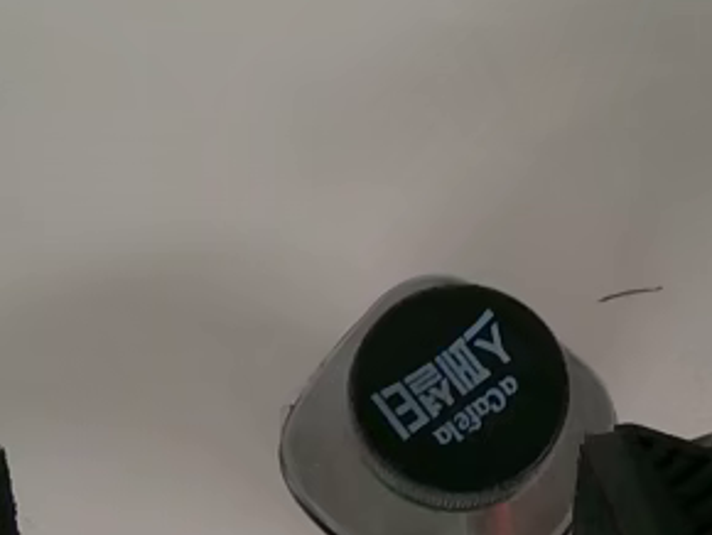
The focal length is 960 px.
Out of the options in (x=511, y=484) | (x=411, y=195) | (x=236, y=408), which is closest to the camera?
(x=511, y=484)

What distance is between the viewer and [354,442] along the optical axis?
0.549ft

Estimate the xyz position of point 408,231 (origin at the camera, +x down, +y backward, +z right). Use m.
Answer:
(-0.012, -0.357, 0.019)

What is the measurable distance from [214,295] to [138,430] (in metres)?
0.056

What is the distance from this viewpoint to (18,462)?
1.096 ft

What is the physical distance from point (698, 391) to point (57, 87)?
0.879ft

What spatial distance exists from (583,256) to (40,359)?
0.201 m

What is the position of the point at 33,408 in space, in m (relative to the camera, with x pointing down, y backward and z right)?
(0.051, -0.341, -0.116)

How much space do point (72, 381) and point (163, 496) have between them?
2.15 inches

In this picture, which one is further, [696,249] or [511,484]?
[696,249]

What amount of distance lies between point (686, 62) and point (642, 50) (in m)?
0.017

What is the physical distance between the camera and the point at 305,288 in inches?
13.83

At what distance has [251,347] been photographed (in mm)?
345

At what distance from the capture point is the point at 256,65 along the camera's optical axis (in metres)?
0.383

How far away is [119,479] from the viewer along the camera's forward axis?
1.084 ft

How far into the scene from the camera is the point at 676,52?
1.234 feet

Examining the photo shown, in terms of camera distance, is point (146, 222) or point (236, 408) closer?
point (236, 408)

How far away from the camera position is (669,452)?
11.1cm

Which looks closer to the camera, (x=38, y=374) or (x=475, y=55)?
(x=38, y=374)

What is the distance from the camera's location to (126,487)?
0.329 meters

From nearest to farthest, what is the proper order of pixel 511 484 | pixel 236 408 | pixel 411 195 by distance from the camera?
pixel 511 484 < pixel 236 408 < pixel 411 195

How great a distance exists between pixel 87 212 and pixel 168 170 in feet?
0.113

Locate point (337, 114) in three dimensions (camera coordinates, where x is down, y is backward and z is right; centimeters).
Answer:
(-5.8, -37.4, -0.7)
